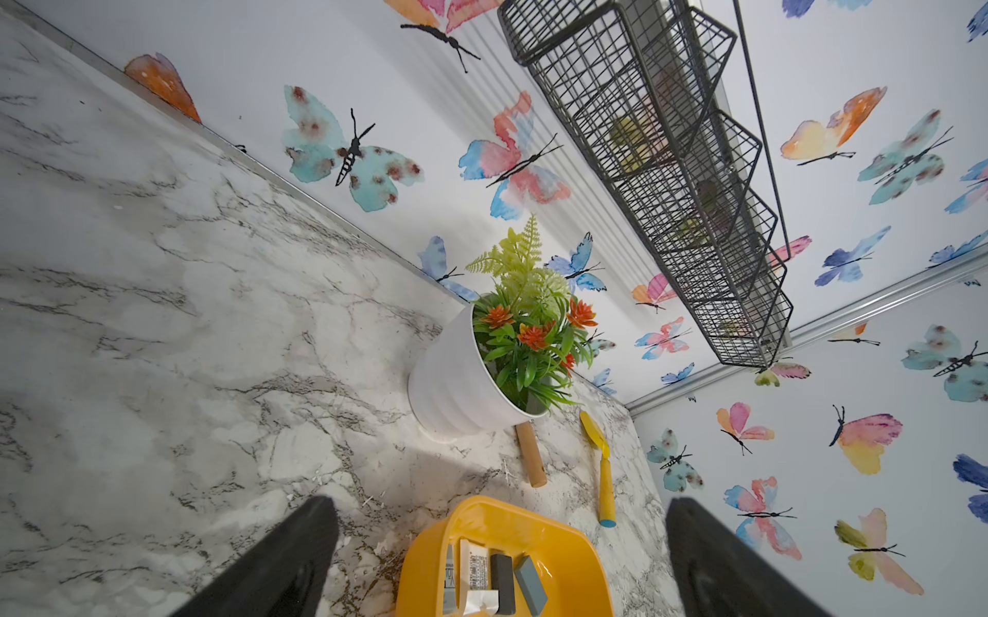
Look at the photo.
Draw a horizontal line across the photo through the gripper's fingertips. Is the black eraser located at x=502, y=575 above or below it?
In the photo, the black eraser located at x=502, y=575 is below the gripper's fingertips.
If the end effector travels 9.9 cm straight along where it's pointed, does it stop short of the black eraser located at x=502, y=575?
Yep.
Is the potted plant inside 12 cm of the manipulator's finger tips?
Nope.
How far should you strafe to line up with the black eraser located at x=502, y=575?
Roughly 0.3 cm right.
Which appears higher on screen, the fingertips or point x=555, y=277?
Point x=555, y=277 is higher in the image.
